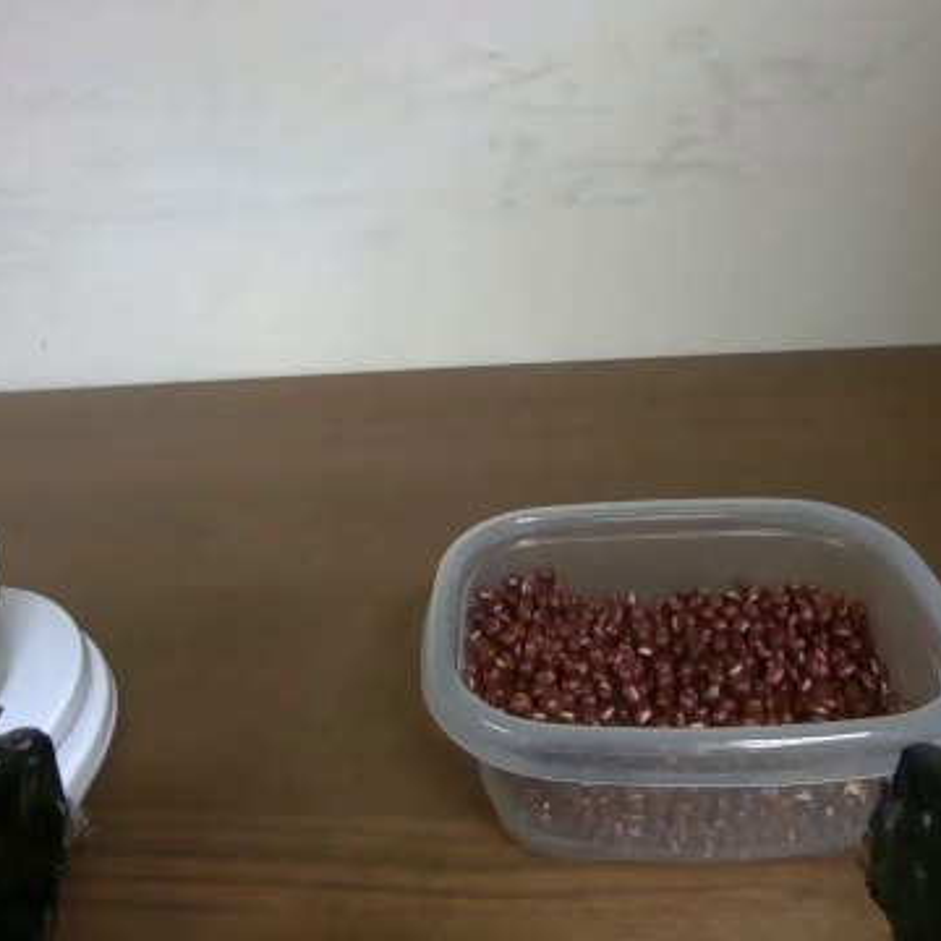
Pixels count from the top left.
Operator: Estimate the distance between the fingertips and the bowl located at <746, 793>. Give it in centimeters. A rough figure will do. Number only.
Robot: 17
